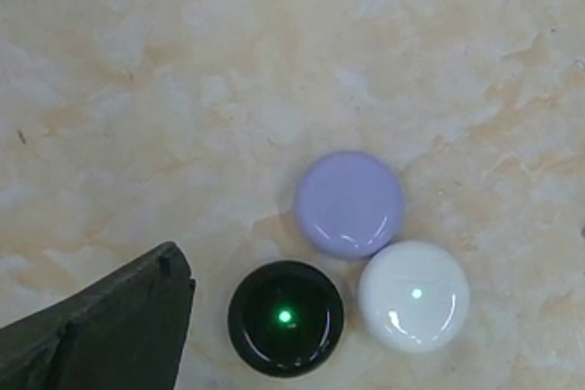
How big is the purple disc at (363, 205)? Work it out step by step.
True size ~ 4.7 cm
Opposite edges: (296, 205), (403, 205)
Apparent size = 403 - 296 = 107 px
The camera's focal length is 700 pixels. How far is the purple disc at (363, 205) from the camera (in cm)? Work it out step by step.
Distance from the camera = focal length * true size / apparent size = 700 * 4.7 / 107 = 30.7 cm
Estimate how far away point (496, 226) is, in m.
0.332
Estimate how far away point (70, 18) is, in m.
0.339
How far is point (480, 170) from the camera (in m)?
0.339
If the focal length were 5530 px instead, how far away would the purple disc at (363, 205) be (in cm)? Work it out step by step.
Distance from the camera = focal length * true size / apparent size = 5530 * 4.7 / 107 = 242.9 cm
